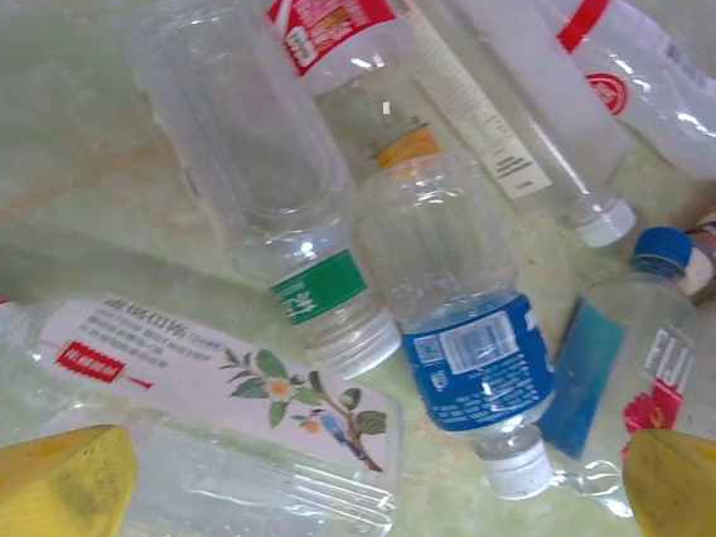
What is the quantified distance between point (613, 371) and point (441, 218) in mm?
130

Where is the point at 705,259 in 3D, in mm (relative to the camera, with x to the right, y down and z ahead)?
(219, -6, 303)

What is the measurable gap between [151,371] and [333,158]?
0.338ft

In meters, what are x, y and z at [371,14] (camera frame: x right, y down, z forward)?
(0.006, -0.107, 0.207)

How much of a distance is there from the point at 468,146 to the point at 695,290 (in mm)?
177

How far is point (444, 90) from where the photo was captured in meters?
0.259

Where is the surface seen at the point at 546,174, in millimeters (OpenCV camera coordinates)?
(97, -48, 251)

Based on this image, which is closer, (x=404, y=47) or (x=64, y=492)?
(x=64, y=492)

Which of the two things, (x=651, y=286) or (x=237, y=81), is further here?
(x=651, y=286)

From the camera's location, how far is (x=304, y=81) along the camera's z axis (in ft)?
0.716

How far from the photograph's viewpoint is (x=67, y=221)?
0.700ft

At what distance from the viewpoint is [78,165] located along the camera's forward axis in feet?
0.714

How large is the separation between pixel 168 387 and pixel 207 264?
8.1cm

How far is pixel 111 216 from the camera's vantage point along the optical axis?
22.0cm

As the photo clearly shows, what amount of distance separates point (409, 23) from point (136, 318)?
0.187m

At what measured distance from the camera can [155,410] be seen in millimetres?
155

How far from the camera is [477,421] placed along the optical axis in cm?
20.9

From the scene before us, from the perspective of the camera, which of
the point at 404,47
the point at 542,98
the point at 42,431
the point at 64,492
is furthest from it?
the point at 542,98

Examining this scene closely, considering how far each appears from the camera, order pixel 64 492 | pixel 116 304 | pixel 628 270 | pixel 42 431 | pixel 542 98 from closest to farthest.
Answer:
pixel 64 492, pixel 116 304, pixel 42 431, pixel 542 98, pixel 628 270

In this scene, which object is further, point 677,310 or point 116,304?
point 677,310

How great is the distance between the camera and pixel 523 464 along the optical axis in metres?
0.222

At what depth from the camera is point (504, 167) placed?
0.266 m

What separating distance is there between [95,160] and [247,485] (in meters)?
0.155
